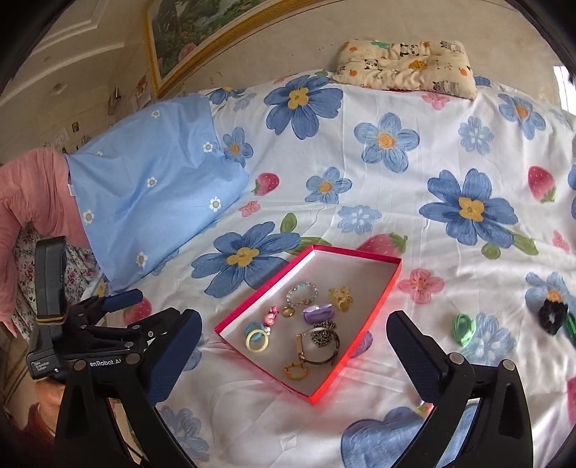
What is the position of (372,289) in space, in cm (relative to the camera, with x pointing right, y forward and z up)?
(13.8, 36.0, -7.4)

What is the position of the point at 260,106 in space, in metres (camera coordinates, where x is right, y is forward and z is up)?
(-0.111, 0.659, 0.490)

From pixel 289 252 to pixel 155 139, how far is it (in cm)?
73.0

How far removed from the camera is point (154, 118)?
68.7 cm

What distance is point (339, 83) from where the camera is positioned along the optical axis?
515 mm

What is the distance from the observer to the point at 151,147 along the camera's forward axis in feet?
2.250

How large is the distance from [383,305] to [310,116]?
22.00 inches

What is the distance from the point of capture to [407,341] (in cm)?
8.3

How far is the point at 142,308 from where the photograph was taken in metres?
0.452

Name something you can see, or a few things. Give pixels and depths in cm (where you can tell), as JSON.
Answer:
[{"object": "shallow red box", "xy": [342, 270], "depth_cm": 43.0}, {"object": "purple clip", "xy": [319, 312], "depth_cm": 34.3}, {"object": "black scrunchie", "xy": [553, 315]}, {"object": "beaded bracelet", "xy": [300, 292]}, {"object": "cream patterned pillow", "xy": [403, 64]}, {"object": "green hair tie", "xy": [463, 328]}]

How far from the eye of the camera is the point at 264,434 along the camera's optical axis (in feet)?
0.587

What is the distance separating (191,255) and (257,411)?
501 millimetres

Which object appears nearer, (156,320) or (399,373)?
(156,320)

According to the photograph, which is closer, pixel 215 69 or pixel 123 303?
pixel 123 303

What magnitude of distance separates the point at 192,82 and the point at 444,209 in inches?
58.13

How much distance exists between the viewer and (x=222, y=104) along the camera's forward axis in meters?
0.811

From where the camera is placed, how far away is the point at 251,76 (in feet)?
2.670

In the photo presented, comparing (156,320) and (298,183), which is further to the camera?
(298,183)
